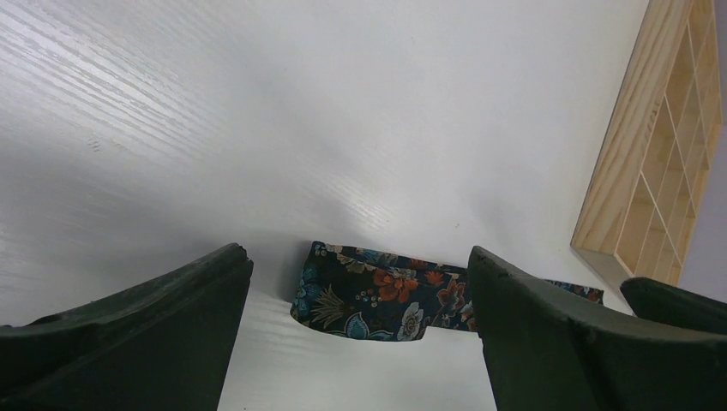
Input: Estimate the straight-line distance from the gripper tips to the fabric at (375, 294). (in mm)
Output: Approximately 48 millimeters
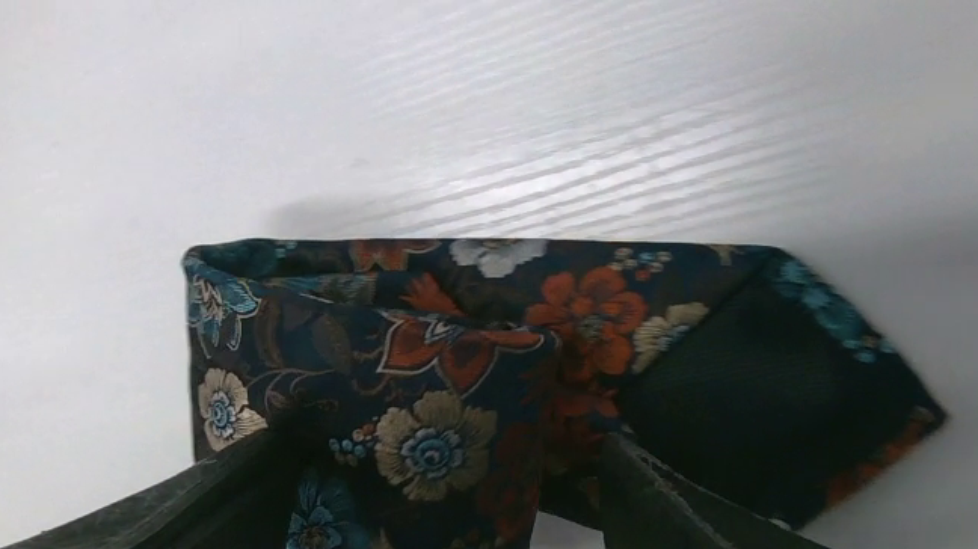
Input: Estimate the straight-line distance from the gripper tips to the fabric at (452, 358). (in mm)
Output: Approximately 30 millimeters
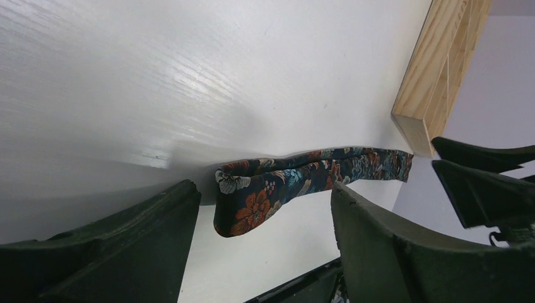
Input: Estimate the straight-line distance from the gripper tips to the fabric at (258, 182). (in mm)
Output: Approximately 17 millimeters
